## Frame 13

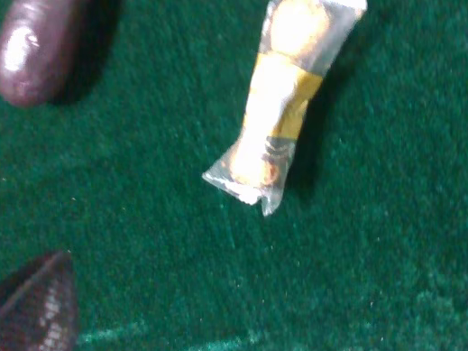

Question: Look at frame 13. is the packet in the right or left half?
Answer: Right.

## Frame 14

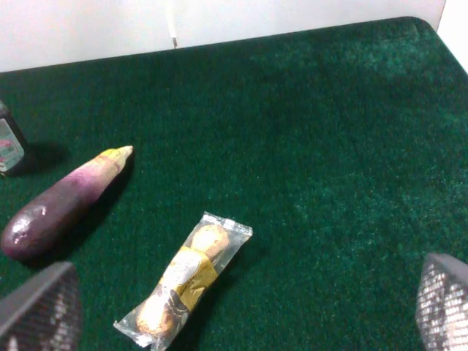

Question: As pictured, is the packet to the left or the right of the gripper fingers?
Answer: Left.

